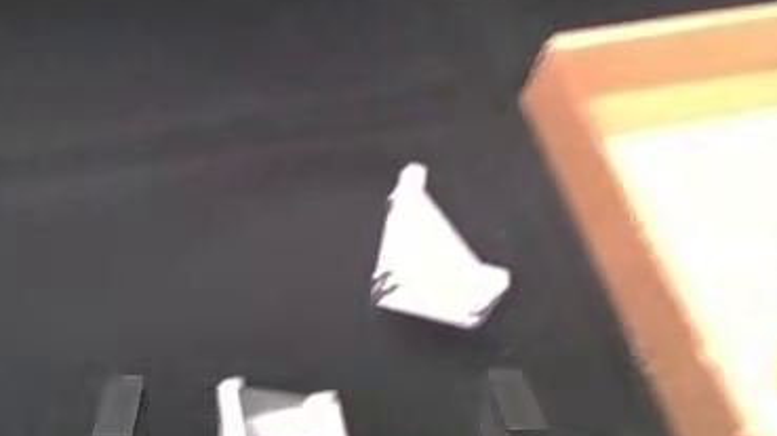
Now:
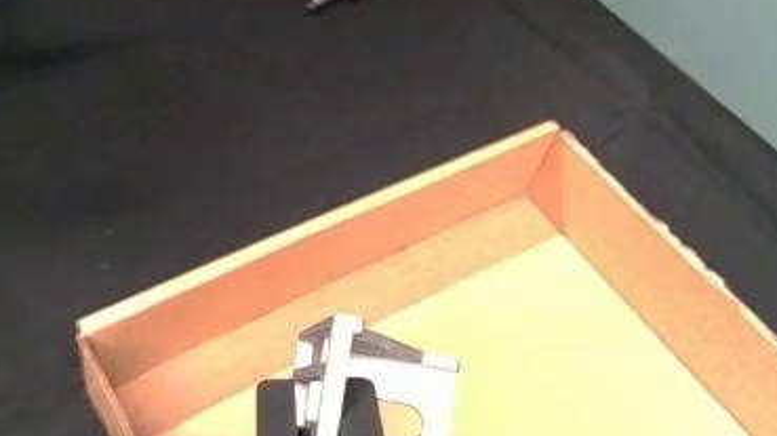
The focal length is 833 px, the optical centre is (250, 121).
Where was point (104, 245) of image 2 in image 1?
[534, 7]
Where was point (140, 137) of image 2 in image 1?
out of view
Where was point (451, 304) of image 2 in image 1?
out of view
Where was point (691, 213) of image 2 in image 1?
out of view
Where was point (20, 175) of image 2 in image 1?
out of view
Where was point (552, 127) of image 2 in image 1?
out of view
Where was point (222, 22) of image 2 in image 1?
out of view
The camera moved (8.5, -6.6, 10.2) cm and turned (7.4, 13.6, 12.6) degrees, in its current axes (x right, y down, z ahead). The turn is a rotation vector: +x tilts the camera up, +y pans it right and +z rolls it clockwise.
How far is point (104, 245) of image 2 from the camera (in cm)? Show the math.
Match in image 1: (534, 7)
Lens distortion: small
Without the rotation = (534, 7) rotated by (-7.4, -13.6, -12.6) degrees = (307, 83)
Parallax in x = 307 - 104 = 203 px
Pixels from centre = 307 - 250 = 57 px
Depth = (focal length * move right - pixels from centre * move ahead) / parallax = (833 * 8.5 - 57 * 10.2) / 203 = (7080.5 - 581.4) / 203 = 6499.1 / 203 = 32.0 cm
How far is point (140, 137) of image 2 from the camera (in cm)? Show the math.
Match in image 1: out of view, so can't triangulate
Depth ≈ 35.4 cm
